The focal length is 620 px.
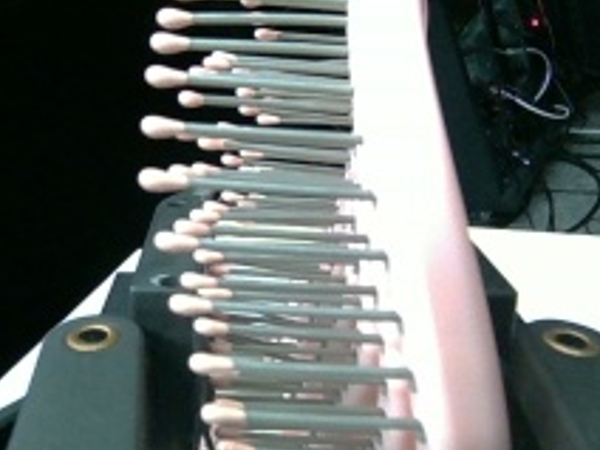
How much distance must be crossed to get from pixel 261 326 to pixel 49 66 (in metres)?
1.131

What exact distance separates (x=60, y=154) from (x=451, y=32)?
81.2cm

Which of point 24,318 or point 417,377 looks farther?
point 24,318

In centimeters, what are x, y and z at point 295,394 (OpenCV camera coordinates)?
(-0.1, 2.0, 7.5)

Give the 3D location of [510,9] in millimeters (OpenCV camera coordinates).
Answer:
(513, -530, 1542)

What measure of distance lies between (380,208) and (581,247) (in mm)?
392

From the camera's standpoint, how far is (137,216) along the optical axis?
124.8 centimetres

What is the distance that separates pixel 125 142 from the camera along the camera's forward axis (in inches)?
47.65

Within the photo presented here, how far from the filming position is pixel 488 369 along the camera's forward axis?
64 mm

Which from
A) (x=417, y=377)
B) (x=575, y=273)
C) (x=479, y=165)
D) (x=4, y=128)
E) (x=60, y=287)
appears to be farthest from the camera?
(x=479, y=165)

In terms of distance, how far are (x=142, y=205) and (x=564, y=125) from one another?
44.06 inches

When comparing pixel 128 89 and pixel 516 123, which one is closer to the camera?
pixel 128 89

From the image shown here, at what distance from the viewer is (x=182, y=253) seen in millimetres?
84

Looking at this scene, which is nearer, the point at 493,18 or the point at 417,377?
the point at 417,377

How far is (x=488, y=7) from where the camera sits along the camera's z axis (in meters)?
1.476

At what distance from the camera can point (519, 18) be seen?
1571 mm

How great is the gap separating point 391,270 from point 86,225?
1169mm

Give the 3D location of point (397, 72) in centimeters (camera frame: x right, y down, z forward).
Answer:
(1.1, -1.8, 7.4)

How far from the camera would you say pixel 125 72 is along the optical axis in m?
1.194

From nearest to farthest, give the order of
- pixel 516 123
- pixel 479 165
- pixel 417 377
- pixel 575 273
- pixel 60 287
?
pixel 417 377 → pixel 575 273 → pixel 60 287 → pixel 479 165 → pixel 516 123

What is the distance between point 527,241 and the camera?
0.445 metres

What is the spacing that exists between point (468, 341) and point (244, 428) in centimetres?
2.7

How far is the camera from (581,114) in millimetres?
1760
